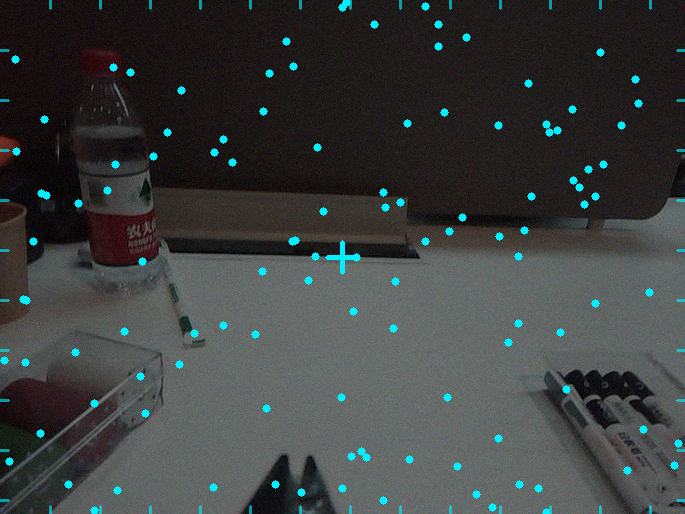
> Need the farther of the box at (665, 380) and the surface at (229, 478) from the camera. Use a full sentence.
Of the box at (665, 380) and the surface at (229, 478), the more remote from the camera is the box at (665, 380).
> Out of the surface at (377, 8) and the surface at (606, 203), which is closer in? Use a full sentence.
In the depth comparison of the surface at (377, 8) and the surface at (606, 203), the closer one is the surface at (377, 8).
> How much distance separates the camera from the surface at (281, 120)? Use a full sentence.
In this image, the depth of the surface at (281, 120) is roughly 70.1 centimeters.
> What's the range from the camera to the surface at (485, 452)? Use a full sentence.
The surface at (485, 452) has a depth from the camera of 35.4 centimeters.
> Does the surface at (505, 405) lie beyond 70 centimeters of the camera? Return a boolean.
False
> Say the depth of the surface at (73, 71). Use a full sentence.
Relative to the camera, the surface at (73, 71) sits at a depth of 65.4 centimeters.
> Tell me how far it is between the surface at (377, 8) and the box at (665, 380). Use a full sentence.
Going straight from the surface at (377, 8) to the box at (665, 380) covers 51.2 centimeters.
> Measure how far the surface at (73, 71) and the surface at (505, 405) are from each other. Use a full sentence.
Between the surface at (73, 71) and the surface at (505, 405), the distance is 62.2 centimeters.
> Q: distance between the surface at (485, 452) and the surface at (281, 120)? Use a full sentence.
The vector from the surface at (485, 452) to the surface at (281, 120) has a length of 50.0 centimeters.
